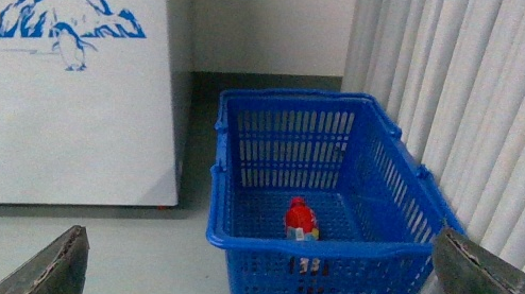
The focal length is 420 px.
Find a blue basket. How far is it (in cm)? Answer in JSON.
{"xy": [326, 148], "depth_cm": 94.8}
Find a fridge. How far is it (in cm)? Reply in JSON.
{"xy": [36, 48], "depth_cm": 71.1}
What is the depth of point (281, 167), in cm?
97.3
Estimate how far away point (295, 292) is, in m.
0.65
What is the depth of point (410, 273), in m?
0.59
